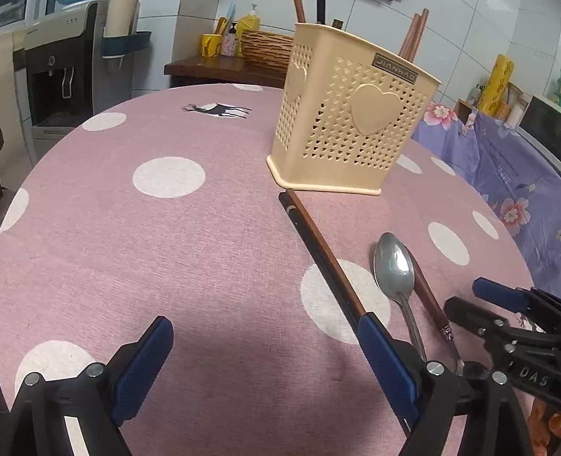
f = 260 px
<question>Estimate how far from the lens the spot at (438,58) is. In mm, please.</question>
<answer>886mm.</answer>
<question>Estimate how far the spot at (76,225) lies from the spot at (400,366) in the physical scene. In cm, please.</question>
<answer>22.3cm.</answer>
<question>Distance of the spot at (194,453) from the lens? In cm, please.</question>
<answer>7.9cm.</answer>
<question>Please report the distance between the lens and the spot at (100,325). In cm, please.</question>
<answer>11.1cm.</answer>
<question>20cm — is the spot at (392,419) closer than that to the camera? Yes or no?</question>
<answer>Yes.</answer>
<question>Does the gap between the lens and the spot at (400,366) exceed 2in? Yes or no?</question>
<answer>Yes.</answer>
